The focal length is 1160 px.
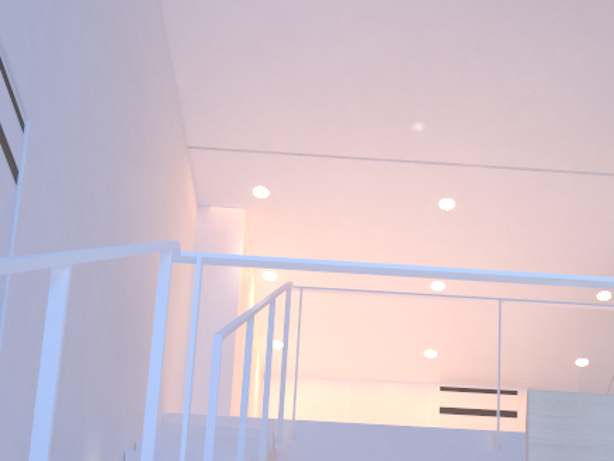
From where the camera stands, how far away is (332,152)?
449 cm

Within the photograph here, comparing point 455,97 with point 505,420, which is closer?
point 455,97

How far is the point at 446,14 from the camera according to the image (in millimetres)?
4026

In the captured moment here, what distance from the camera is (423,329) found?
5.22m

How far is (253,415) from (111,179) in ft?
6.54

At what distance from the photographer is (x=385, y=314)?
5161mm

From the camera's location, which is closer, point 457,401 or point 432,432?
point 432,432

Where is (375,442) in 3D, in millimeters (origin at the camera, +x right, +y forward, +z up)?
(208, 3828, -616)

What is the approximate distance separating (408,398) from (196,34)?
1.95 metres

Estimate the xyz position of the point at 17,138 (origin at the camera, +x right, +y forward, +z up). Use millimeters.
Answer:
(-539, 2527, 145)

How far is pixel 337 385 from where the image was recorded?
18.2ft

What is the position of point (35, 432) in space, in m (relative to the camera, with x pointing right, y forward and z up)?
(-0.25, 1.12, -0.17)

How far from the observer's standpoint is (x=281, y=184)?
15.2ft

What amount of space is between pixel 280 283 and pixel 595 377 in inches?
58.3

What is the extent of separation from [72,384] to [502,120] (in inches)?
80.3

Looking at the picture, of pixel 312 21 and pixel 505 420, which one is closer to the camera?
pixel 312 21

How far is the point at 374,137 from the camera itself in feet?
14.5

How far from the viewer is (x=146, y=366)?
3659 millimetres

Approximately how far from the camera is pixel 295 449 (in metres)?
3.82

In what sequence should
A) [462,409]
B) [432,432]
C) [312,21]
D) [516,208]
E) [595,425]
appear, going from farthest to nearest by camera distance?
[462,409] > [516,208] > [312,21] > [432,432] > [595,425]

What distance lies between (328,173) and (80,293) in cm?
179

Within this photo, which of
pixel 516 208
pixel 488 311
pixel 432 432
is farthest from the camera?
pixel 488 311

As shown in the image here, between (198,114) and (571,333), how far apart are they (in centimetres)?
178
